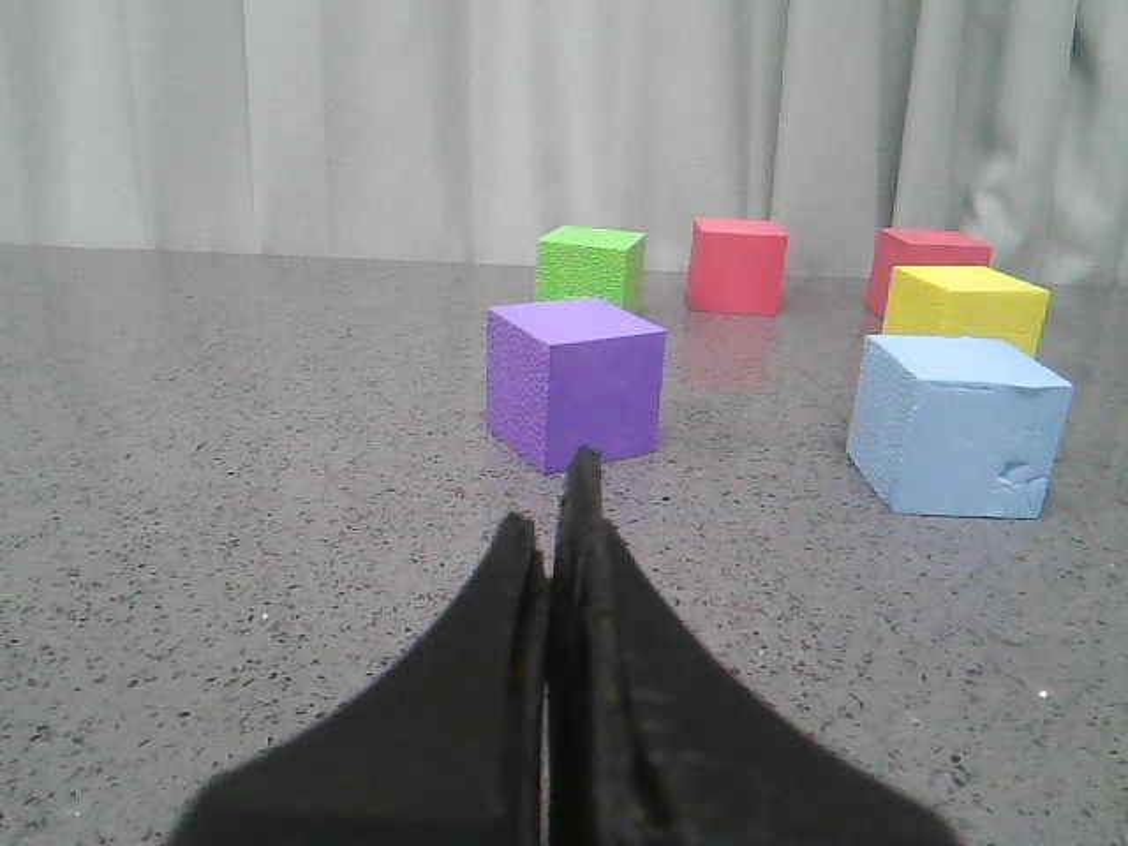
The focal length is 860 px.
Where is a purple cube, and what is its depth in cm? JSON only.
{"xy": [573, 365], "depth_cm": 36.0}
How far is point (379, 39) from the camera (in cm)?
69.6
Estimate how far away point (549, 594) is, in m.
0.112
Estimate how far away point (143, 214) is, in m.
0.731
